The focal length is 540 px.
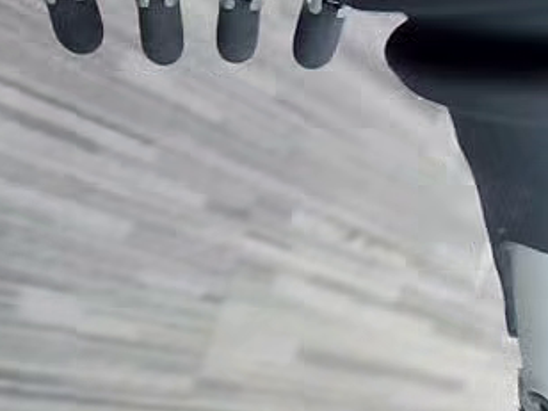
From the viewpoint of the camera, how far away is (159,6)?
0.153m

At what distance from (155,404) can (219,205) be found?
0.269m

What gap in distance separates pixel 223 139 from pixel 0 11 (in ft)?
1.009

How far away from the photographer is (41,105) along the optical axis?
54.8 cm

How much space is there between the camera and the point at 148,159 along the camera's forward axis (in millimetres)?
637

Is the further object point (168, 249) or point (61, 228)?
point (168, 249)

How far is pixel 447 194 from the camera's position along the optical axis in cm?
103.7

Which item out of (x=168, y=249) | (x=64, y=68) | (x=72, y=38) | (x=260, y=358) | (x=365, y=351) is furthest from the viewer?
(x=365, y=351)

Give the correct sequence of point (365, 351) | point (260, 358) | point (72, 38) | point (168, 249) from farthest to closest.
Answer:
point (365, 351), point (260, 358), point (168, 249), point (72, 38)

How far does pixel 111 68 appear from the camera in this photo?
0.592 meters

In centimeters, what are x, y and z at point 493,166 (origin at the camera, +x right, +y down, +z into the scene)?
(3.5, -0.7, 9.1)

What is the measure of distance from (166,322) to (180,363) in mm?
64

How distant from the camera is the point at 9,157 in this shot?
535mm

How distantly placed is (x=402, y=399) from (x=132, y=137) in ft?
2.314

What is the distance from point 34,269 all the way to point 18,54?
0.763 ft

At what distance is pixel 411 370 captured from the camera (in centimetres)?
103.0

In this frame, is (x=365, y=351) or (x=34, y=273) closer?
(x=34, y=273)

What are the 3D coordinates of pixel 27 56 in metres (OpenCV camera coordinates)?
(-0.259, -0.157, 0.531)

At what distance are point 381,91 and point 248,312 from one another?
16.26 inches

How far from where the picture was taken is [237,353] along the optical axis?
76.9 centimetres

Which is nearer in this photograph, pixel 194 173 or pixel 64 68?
pixel 64 68

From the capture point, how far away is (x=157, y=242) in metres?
0.662

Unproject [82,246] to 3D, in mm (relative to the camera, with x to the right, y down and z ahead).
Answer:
(-220, 47, 599)
